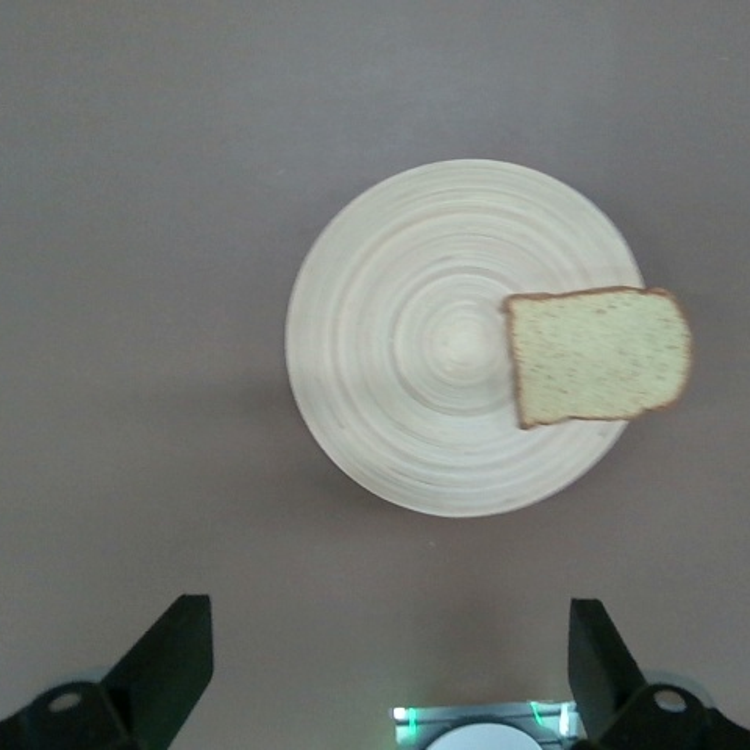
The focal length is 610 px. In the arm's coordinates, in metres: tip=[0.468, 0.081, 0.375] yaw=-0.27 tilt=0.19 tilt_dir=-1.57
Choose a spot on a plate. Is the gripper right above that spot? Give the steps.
Plate: pixel (397, 344)
Spot straight below the gripper: (396, 338)
Offset right in the picture ≈ 0.001 m
Offset up in the picture ≈ -0.006 m
Picture right, in the arm's axes = (cos(yaw), sin(yaw)) = (cos(-0.27), sin(-0.27)) = (0.964, -0.267)
Picture up, in the arm's axes = (-sin(yaw), cos(yaw)) = (0.267, 0.964)
Move = offset right × picture right + offset up × picture up = 0.001 × (0.964, -0.267) + (-0.006) × (0.267, 0.964) = (-0.001, -0.006) m
New position = tip + move = (0.468, 0.081) + (-0.001, -0.006) = (0.467, 0.075) m
Distance to move = √((-0.001)² + (-0.006)²) = 0.006 m
Lined up (within 0.02 m)? 0.006 < 0.02, so yes
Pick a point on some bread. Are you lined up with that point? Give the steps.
Bread: pixel (599, 352)
Spot straight below the gripper: (396, 338)
Offset right in the picture ≈ 0.165 m
Offset up in the picture ≈ -0.009 m
Picture right, in the arm's axes = (cos(yaw), sin(yaw)) = (cos(-0.27), sin(-0.27)) = (0.964, -0.267)
Picture up, in the arm's axes = (-sin(yaw), cos(yaw)) = (0.267, 0.964)
Move = offset right × picture right + offset up × picture up = 0.165 × (0.964, -0.267) + (-0.009) × (0.267, 0.964) = (0.157, -0.053) m
New position = tip + move = (0.468, 0.081) + (0.157, -0.053) = (0.625, 0.028) m
Distance to move = √(0.157² + (-0.053)²) = 0.166 m
Lined up (within 0.02 m)? 0.166 ≥ 0.02, so no
